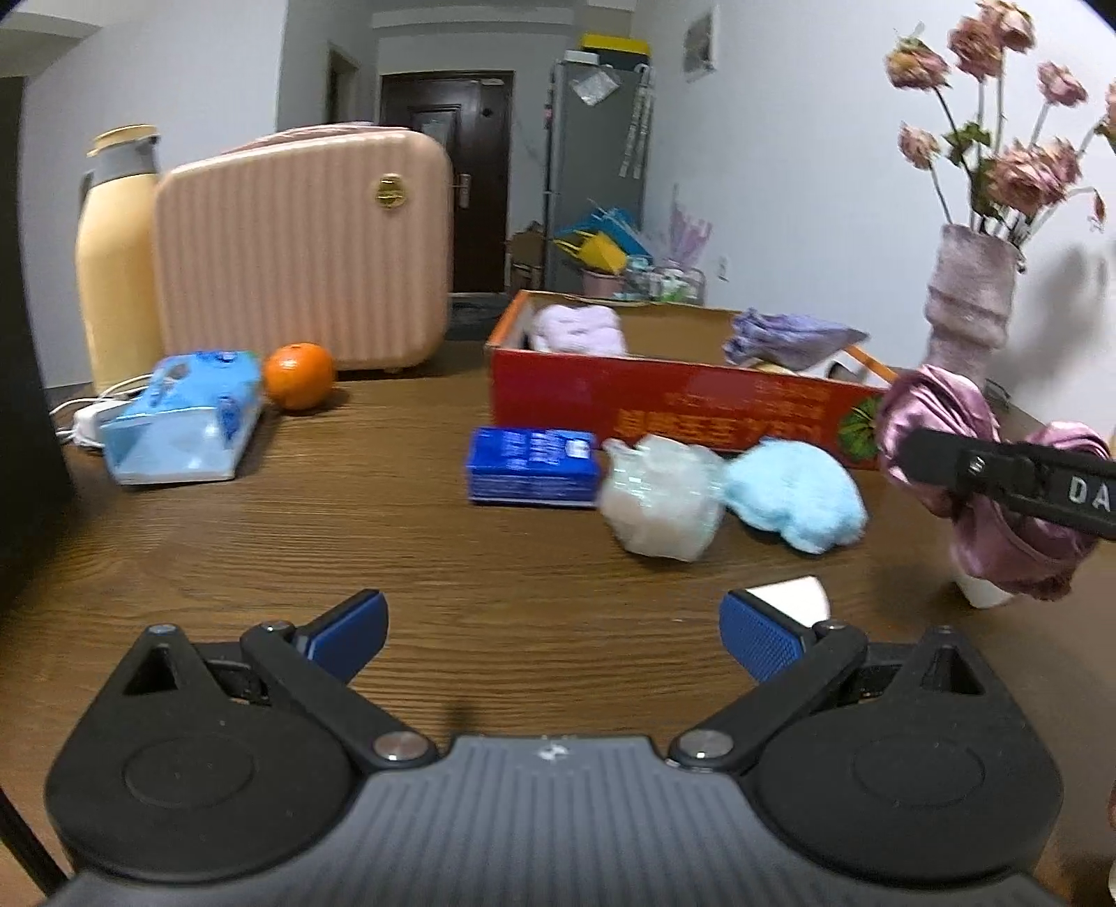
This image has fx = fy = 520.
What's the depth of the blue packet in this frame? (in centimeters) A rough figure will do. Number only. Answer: 29
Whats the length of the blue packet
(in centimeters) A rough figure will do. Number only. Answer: 7
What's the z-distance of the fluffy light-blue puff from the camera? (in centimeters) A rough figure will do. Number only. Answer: 27
